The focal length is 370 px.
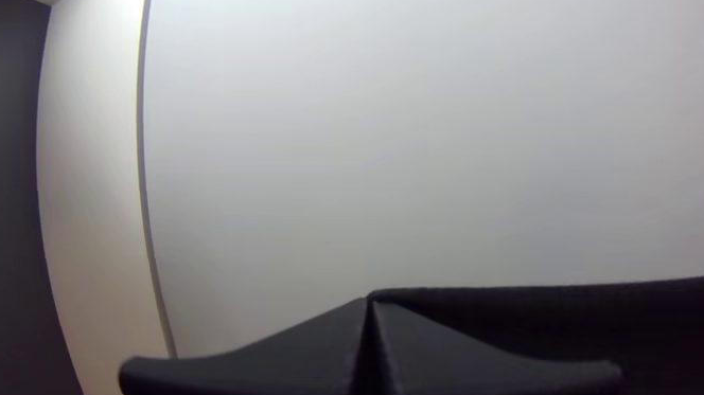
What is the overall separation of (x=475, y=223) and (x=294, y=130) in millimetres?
404

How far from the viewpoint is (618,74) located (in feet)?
1.945

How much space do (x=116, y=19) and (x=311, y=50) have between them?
66.8 centimetres

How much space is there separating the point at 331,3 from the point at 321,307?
644 millimetres

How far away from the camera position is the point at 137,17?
807mm

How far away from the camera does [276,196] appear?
74.6 cm

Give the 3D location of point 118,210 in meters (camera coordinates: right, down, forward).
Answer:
(-0.636, 0.028, 0.849)

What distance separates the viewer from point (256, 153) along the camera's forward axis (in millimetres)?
750

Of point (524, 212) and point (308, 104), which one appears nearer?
point (524, 212)

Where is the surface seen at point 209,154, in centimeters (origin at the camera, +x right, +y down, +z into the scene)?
(-32.0, -9.9, 77.4)

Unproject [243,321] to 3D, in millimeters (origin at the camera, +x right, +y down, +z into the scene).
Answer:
(-251, 281, 778)

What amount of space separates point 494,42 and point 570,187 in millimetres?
327

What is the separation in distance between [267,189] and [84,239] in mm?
669

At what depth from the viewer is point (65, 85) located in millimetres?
883

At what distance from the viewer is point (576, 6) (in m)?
0.601

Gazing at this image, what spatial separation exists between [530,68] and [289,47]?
49.5 centimetres

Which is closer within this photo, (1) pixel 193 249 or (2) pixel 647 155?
(2) pixel 647 155

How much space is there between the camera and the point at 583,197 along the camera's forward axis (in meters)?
0.626

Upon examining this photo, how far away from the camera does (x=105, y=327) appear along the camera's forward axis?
89.4 centimetres

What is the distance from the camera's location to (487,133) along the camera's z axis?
65.8 centimetres

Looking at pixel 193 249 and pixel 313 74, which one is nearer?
pixel 313 74
